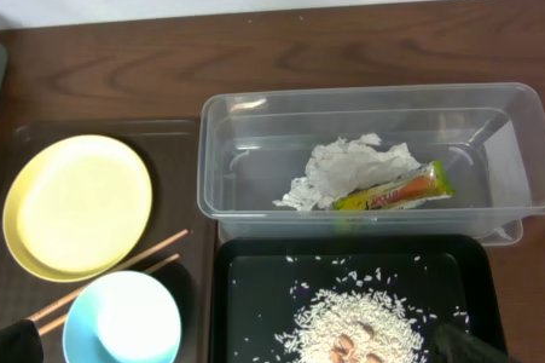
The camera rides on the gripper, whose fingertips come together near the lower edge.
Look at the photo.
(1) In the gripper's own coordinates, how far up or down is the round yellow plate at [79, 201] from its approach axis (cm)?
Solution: down 11.9 cm
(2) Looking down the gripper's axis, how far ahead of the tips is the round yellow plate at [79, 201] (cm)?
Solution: 37.7 cm
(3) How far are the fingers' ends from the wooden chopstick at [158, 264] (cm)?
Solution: 36.5 cm
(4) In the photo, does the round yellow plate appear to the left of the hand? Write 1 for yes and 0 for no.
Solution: 1
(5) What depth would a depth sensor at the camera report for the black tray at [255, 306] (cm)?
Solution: 42.3 cm
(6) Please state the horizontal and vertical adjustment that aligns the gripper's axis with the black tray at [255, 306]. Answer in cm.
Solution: right 2.6 cm / down 19.7 cm
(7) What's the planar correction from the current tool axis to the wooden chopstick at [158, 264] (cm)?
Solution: left 8.3 cm / down 17.0 cm
